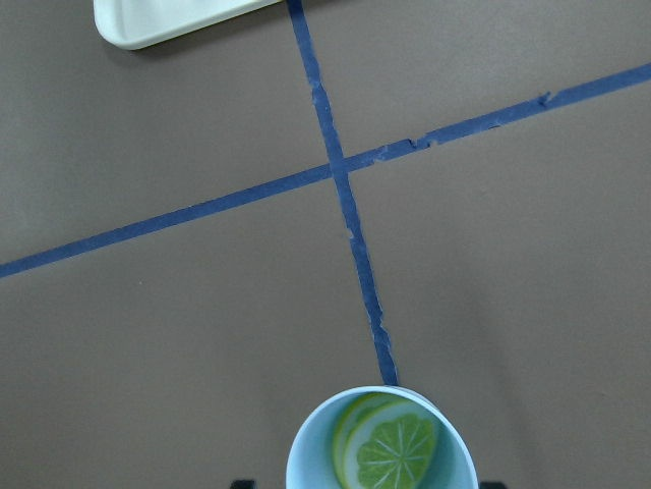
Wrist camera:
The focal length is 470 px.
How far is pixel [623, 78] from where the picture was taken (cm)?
27.3 cm
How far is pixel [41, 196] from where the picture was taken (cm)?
35.4 cm
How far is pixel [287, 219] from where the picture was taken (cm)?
30.6 cm
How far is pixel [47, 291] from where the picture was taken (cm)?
33.8 cm
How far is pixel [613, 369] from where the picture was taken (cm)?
25.0 cm
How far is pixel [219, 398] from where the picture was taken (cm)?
29.6 cm
